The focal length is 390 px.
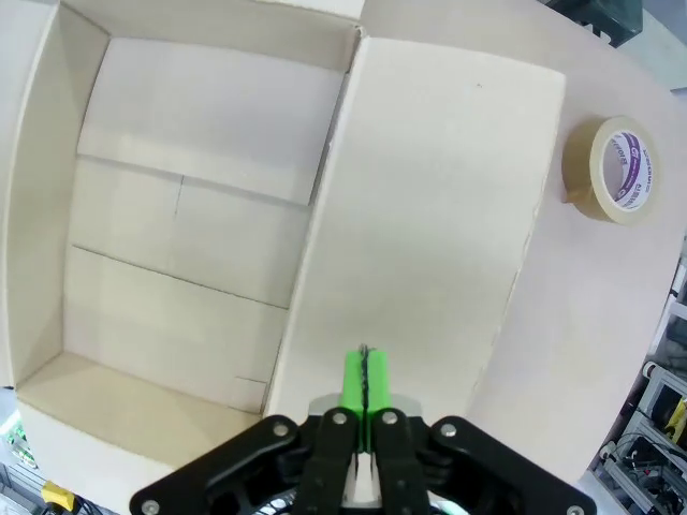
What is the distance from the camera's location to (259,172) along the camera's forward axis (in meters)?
0.329

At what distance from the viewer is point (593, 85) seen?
1.002 ft

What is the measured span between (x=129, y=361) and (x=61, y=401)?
0.300 ft

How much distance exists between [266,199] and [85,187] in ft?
0.626

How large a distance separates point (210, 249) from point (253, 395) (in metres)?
0.151

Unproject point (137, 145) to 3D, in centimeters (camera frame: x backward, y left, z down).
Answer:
(-32.2, 18.3, -11.6)

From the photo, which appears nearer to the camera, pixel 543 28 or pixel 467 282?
pixel 467 282

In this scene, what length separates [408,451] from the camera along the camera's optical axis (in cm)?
8.7

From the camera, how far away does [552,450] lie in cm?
39.1

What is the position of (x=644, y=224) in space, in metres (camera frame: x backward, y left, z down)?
(-0.335, -0.349, -0.050)

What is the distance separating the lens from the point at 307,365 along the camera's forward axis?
26.0 cm

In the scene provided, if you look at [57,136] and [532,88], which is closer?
[532,88]

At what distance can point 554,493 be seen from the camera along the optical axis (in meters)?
0.069

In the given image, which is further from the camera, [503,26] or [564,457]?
[564,457]

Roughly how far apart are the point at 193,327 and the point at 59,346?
6.94 inches

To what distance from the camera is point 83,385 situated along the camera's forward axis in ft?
1.080

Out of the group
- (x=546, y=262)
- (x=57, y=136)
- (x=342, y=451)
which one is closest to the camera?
(x=342, y=451)

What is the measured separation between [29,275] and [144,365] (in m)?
0.153

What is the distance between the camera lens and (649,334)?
0.362 m

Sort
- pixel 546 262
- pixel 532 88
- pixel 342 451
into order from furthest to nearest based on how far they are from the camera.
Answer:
pixel 546 262
pixel 532 88
pixel 342 451

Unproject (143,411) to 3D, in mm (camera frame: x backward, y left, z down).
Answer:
(-333, 185, 139)

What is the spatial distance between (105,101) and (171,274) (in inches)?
7.33

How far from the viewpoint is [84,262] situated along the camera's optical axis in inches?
13.62
